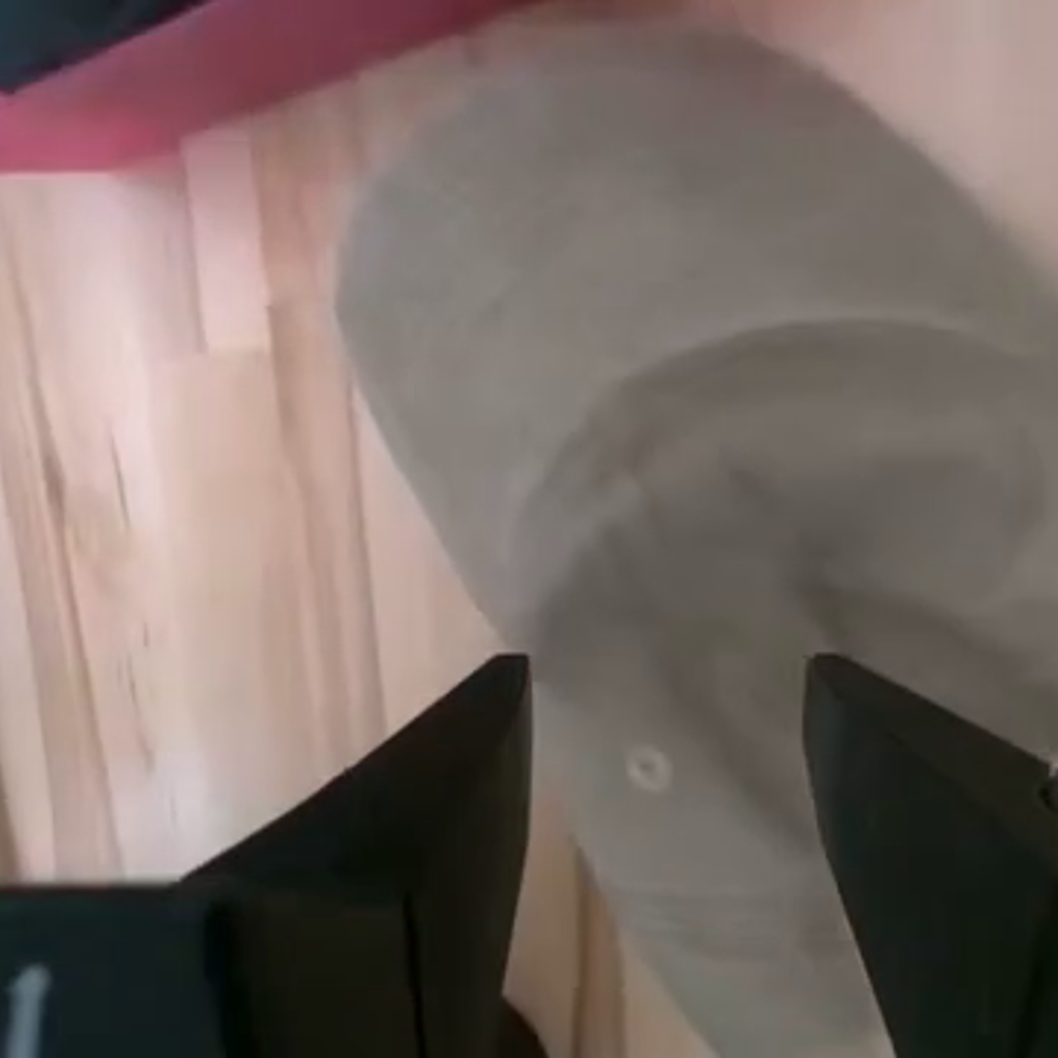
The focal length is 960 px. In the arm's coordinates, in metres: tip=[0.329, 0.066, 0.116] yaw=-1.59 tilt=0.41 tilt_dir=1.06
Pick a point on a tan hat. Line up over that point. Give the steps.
Tan hat: pixel (818, 504)
Spot straight below the gripper: (786, 582)
Offset right in the picture ≈ 0.005 m
Offset up in the picture ≈ 0.014 m
Picture right, in the arm's axes = (cos(yaw), sin(yaw)) = (cos(-1.59), sin(-1.59)) = (-0.019, -1.000)
Picture up, in the arm's axes = (-sin(yaw), cos(yaw)) = (1.000, -0.019)
Move = offset right * picture right + offset up * picture up = 0.005 * (-0.019, -1.000) + 0.014 * (1.000, -0.019) = (0.014, -0.005) m
New position = tip + move = (0.329, 0.066) + (0.014, -0.005) = (0.343, 0.061) m
Length of the move = sqrt(0.014^2 + (-0.005)^2) = 0.015 m
Lined up already (within 0.02 m)? 0.015 < 0.02, so yes
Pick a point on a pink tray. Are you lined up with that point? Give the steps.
Pink tray: pixel (80, 107)
Spot straight below the gripper: (786, 582)
Offset right in the picture ≈ -0.160 m
Offset up in the picture ≈ 0.100 m
Picture right, in the arm's axes = (cos(yaw), sin(yaw)) = (cos(-1.59), sin(-1.59)) = (-0.019, -1.000)
Picture up, in the arm's axes = (-sin(yaw), cos(yaw)) = (1.000, -0.019)
Move = offset right * picture right + offset up * picture up = -0.160 * (-0.019, -1.000) + 0.100 * (1.000, -0.019) = (0.103, 0.158) m
New position = tip + move = (0.329, 0.066) + (0.103, 0.158) = (0.432, 0.224) m
Length of the move = sqrt(0.103^2 + 0.158^2) = 0.189 m
Lined up (within 0.02 m)? 0.189 >= 0.02, so no
